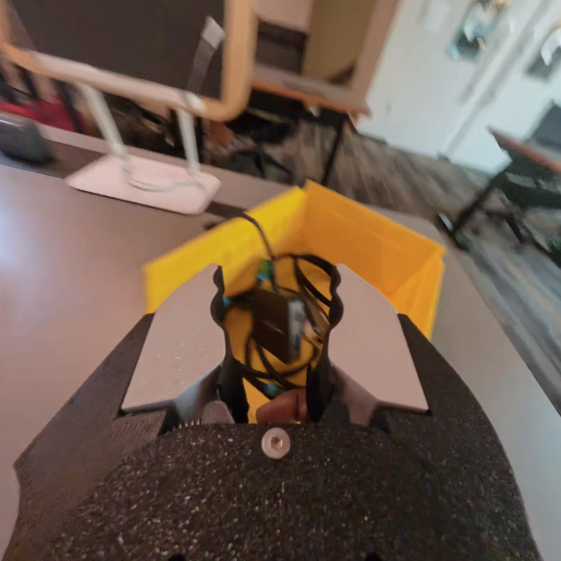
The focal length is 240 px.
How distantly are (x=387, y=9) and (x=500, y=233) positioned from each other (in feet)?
12.420

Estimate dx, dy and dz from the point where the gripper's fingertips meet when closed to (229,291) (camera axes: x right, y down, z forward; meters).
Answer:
(-0.063, 0.023, 0.157)

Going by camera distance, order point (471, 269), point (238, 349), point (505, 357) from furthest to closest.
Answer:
1. point (471, 269)
2. point (505, 357)
3. point (238, 349)

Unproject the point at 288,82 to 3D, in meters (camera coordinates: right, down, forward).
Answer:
(0.048, -1.235, 1.466)

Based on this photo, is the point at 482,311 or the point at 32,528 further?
the point at 482,311

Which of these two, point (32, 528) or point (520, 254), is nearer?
point (32, 528)

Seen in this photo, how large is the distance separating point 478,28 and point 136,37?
4.852 meters

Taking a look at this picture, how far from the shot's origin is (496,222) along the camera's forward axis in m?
2.595

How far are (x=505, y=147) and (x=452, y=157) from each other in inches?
113.16

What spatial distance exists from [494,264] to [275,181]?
201.7 cm

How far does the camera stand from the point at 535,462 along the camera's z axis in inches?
9.68

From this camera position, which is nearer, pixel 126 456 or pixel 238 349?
pixel 126 456

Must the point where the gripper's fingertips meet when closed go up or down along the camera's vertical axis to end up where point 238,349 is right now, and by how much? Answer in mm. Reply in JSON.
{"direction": "down", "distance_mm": 86}

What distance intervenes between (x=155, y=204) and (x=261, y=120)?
159.5 centimetres

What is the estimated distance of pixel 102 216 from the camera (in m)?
0.370

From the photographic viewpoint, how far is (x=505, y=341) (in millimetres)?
362

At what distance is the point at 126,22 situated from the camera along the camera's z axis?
296mm

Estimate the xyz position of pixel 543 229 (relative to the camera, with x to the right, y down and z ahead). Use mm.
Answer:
(3005, -580, 2694)

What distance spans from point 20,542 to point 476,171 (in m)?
5.484

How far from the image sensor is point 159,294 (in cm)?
21.0

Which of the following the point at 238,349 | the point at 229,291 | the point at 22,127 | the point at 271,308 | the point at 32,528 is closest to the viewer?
the point at 32,528

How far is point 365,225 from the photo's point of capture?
0.349 metres

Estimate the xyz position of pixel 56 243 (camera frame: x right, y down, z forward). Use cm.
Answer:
(-29.9, -4.9, 31.5)

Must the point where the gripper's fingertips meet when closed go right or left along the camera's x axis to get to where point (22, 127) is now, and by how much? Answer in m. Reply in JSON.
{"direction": "left", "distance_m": 0.431}

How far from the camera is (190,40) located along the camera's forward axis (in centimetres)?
30.4

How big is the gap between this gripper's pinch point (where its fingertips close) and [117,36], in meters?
0.402

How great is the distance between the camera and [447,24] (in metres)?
3.046
